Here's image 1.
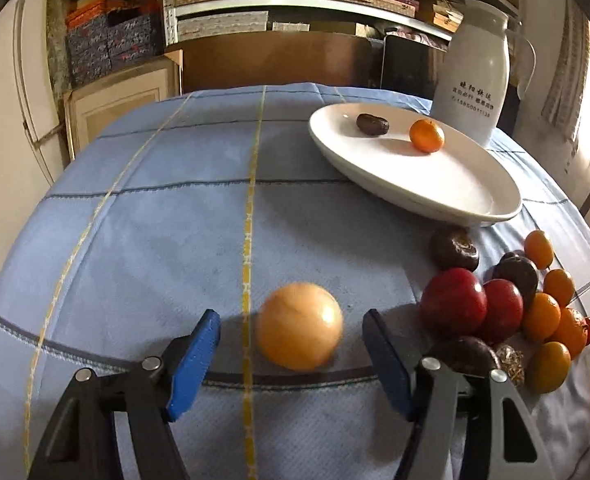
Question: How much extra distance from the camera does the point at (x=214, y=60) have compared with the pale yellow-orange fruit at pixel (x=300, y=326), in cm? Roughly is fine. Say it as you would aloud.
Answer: seventy-three centimetres

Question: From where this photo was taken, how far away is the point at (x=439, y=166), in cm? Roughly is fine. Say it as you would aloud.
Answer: twenty-six centimetres

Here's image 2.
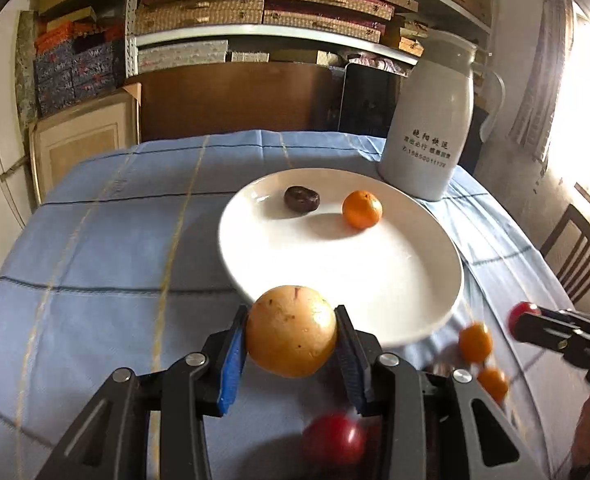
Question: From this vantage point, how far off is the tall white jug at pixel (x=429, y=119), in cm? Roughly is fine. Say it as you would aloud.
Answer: thirty-two centimetres

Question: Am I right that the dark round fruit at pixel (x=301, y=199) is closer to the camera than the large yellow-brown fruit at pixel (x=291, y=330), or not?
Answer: no

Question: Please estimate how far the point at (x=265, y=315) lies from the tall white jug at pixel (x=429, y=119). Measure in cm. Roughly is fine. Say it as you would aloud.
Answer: thirty-eight centimetres

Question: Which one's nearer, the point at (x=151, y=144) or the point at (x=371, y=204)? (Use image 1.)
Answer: the point at (x=371, y=204)

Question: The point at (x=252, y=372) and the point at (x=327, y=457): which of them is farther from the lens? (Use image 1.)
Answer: the point at (x=252, y=372)

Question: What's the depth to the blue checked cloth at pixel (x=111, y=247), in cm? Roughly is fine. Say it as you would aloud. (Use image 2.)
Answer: twenty-three centimetres

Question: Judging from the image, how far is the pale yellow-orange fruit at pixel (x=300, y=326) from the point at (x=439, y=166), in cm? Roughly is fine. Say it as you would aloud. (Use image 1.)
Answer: twenty-seven centimetres

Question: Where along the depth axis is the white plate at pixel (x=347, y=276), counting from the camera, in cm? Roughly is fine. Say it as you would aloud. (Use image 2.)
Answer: twenty-four centimetres

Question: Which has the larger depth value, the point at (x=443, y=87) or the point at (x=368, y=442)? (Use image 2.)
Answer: the point at (x=443, y=87)

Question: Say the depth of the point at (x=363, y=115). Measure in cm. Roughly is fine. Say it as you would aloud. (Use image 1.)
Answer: twenty-nine centimetres

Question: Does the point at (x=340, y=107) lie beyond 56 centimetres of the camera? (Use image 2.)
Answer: yes

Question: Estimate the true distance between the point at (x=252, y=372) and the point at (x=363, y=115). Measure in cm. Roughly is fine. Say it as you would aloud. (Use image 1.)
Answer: thirty-one centimetres

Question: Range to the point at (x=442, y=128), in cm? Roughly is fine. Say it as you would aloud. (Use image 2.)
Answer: thirty-two centimetres

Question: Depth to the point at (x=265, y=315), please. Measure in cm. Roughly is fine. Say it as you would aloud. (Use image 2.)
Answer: ten centimetres

